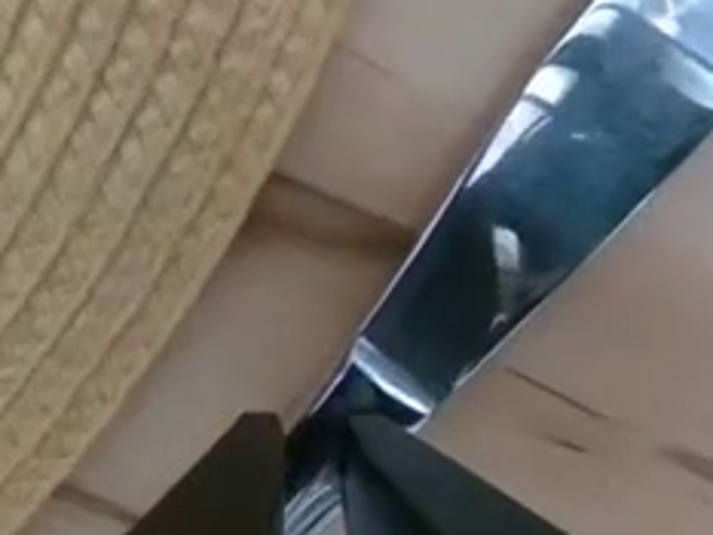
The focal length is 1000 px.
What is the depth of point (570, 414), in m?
0.115
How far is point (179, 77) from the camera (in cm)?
10.5
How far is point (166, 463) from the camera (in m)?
0.116
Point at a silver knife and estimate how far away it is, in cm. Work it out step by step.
Location: (625, 62)
Edges: (561, 43), (688, 153)
Size in pixels = sqrt((688 - 561)^2 + (153 - 43)^2) = 168 px
True size: about 1.9 cm
Distance = focal length * true size / size in pixels = 1000 * 1.9 / 168 = 11.3 cm
